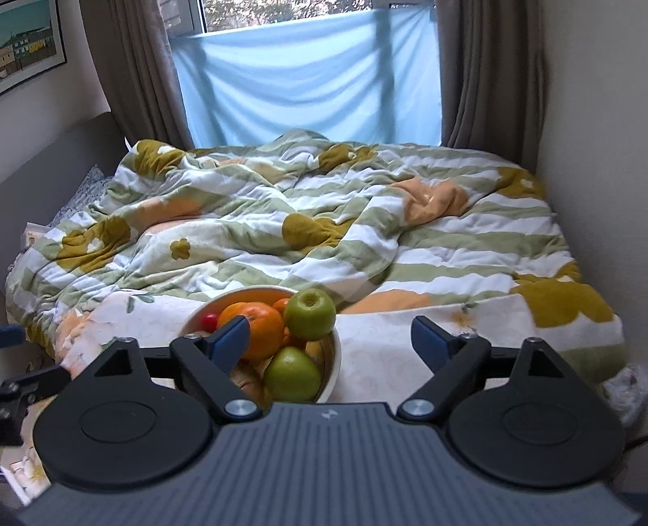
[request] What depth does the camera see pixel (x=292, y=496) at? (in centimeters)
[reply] 3.4 centimeters.
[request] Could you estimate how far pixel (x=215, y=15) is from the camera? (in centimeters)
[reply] 108.5 centimeters.
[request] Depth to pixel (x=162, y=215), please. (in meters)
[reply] 0.866 meters.
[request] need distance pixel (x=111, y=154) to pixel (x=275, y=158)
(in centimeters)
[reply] 99.0 centimeters.
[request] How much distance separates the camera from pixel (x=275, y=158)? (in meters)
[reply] 1.112 meters.
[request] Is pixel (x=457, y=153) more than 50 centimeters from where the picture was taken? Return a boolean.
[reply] True
